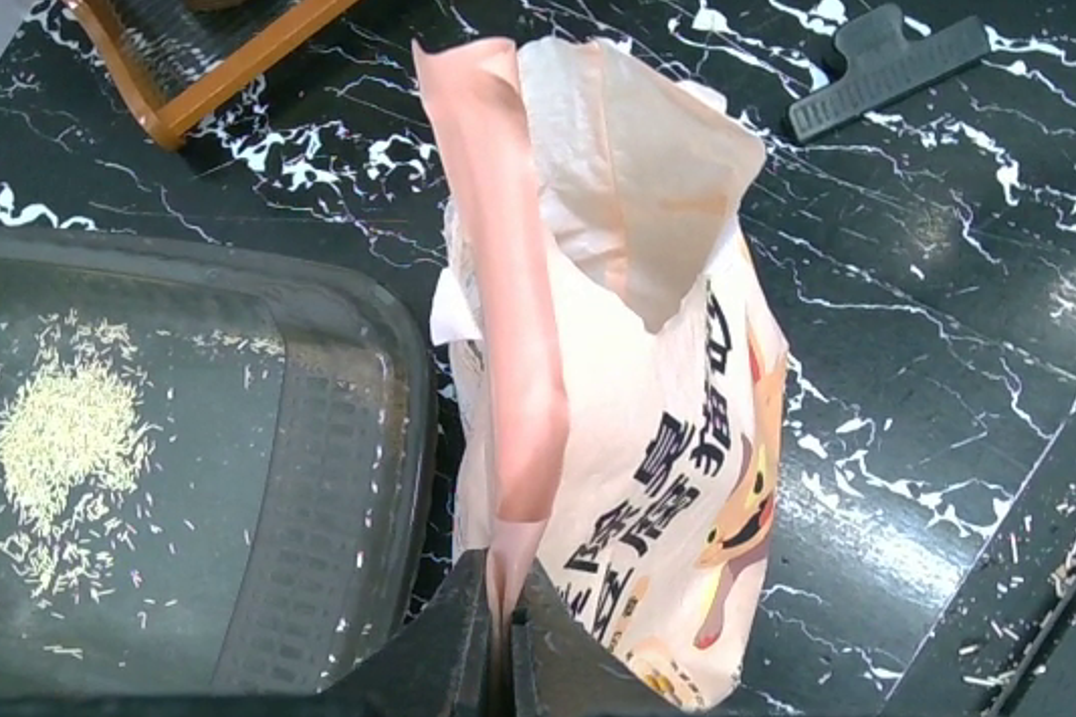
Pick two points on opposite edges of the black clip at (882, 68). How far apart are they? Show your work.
Actual size ≈ 4.6 cm
Edges: (858, 16), (897, 100)
Apparent size = √((897 - 858)² + (100 - 16)²) = 93 px
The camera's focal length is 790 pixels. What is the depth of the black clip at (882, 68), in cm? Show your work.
Distance = focal length · actual size / apparent size = 790 · 4.6 / 93 = 39.1 cm
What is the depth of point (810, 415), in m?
0.386
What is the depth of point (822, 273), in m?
0.395
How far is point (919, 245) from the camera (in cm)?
38.5
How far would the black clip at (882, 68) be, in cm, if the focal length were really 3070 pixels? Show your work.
Distance = focal length · actual size / apparent size = 3070 · 4.6 / 93 = 151.8 cm
